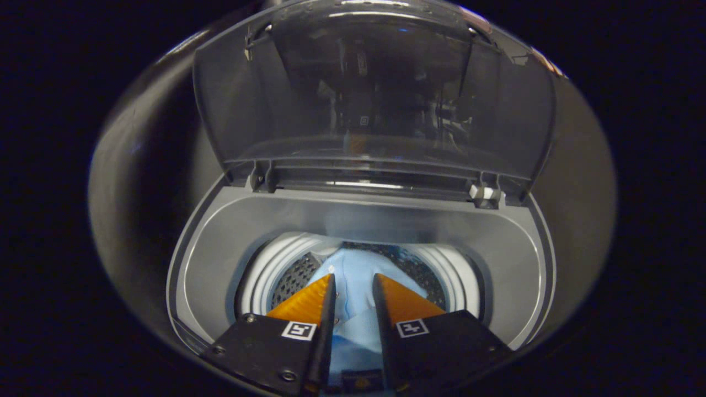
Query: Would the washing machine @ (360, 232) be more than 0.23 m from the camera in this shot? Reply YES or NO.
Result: NO.
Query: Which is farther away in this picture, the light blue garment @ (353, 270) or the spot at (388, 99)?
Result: light blue garment @ (353, 270)
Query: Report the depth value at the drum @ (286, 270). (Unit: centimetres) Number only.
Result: 17.9
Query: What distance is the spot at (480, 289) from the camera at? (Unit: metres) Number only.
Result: 0.139
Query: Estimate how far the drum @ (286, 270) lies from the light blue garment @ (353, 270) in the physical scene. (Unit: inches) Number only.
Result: 3.1
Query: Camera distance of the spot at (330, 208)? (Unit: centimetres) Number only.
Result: 15.6
